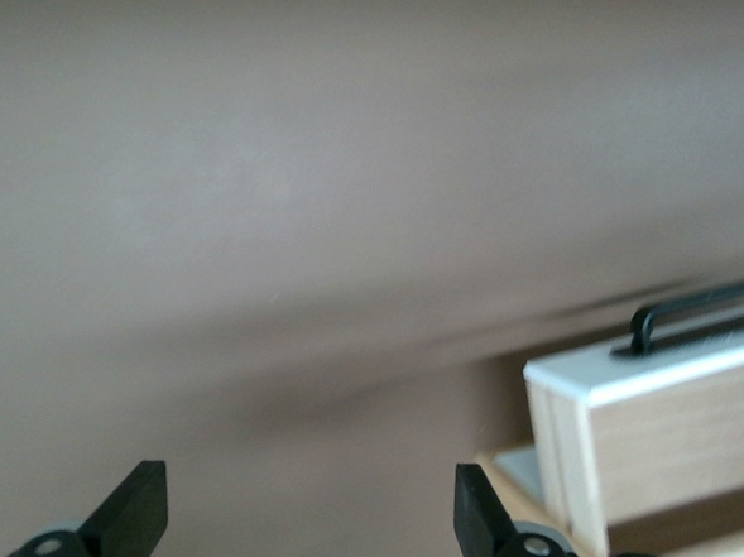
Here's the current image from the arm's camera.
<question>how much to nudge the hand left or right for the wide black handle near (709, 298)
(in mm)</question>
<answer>right 295 millimetres</answer>
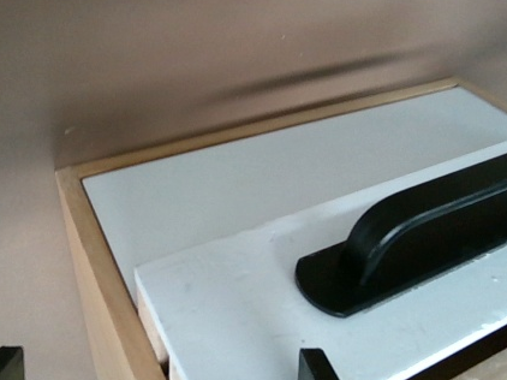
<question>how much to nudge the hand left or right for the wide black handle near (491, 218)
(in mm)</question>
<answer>right 144 millimetres</answer>
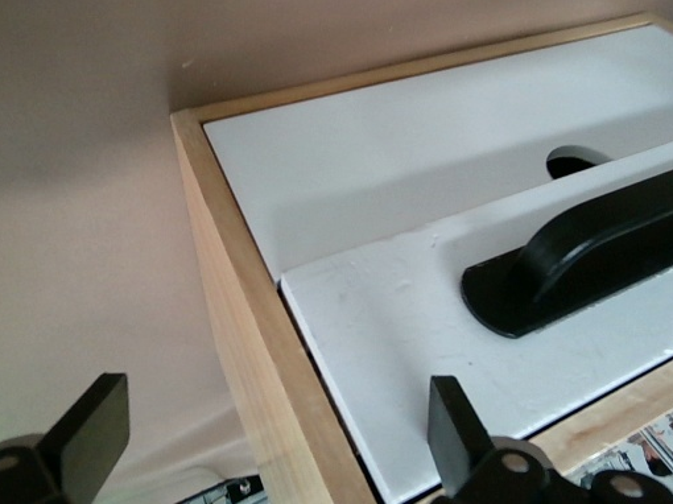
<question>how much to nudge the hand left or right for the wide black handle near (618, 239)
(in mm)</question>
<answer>right 126 millimetres</answer>
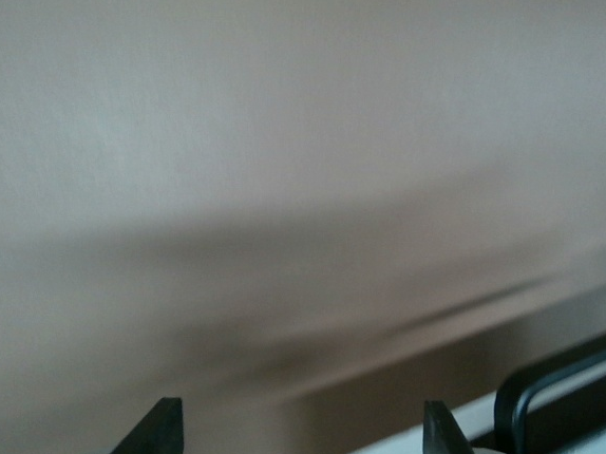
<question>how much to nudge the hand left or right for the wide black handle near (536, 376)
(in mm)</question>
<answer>right 109 millimetres</answer>
